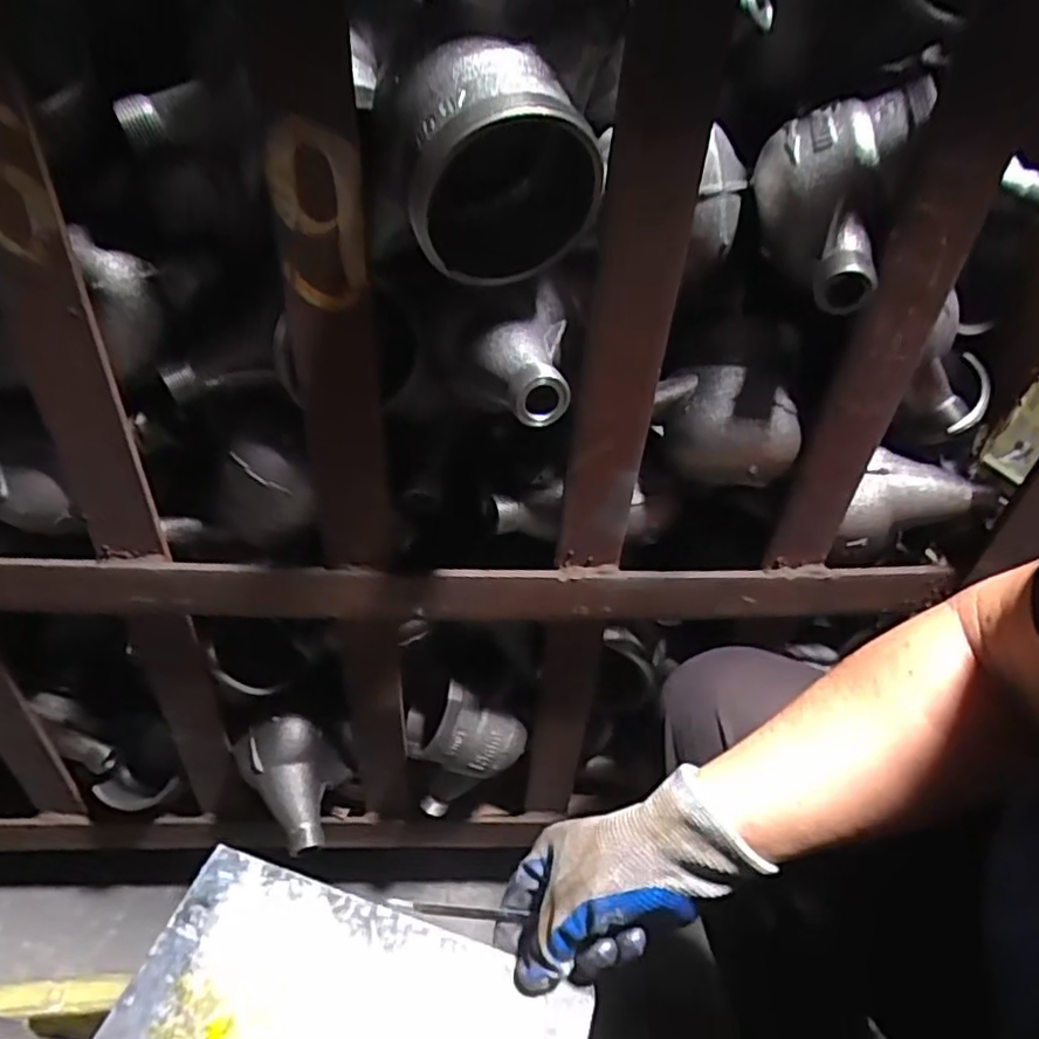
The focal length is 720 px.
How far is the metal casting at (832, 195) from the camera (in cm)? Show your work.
Opposite edges: (922, 75), (843, 315)
Actual span ~ 11.6 cm
Span in the image = sqrt((922 - 843)**2 + (315 - 75)**2) = 253 px
Depth = focal length * actual span / span in the image = 720 * 11.6 / 253 = 33.0 cm
